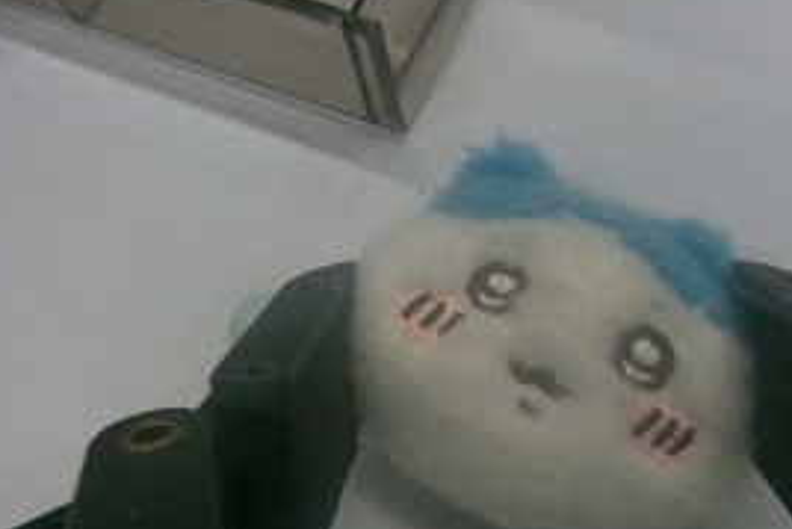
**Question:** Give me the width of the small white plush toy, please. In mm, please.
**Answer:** About 53 millimeters

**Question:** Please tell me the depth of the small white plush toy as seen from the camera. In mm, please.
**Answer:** About 70 millimeters

